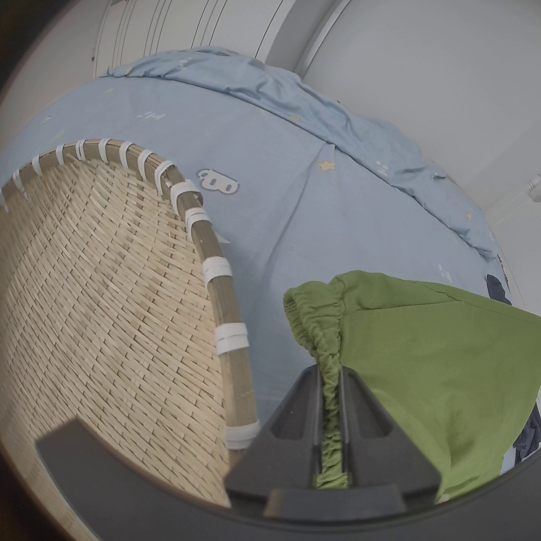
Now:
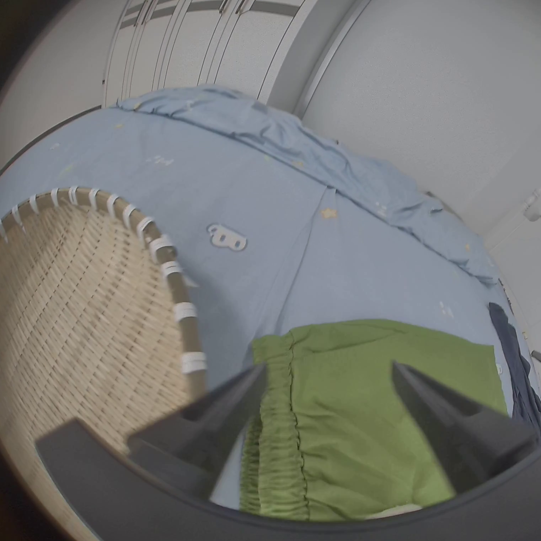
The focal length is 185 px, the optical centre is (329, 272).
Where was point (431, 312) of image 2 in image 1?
[431, 273]
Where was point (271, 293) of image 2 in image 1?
[262, 236]
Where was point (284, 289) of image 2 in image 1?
[277, 233]
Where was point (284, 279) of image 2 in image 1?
[277, 223]
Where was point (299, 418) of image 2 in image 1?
moved
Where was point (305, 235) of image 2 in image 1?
[301, 183]
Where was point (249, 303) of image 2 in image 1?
[238, 245]
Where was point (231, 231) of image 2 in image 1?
[222, 176]
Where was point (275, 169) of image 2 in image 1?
[271, 122]
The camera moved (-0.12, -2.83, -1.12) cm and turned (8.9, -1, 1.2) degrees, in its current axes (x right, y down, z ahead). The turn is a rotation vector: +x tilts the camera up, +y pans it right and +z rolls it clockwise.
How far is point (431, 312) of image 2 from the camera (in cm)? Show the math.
In image 1: (431, 273)
Lens distortion: too large to triangulate
Estimated depth ≈ 30.4 cm
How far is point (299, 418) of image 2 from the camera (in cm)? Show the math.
In image 1: it moved, so can't triangulate
Estimated depth ≈ 10.8 cm
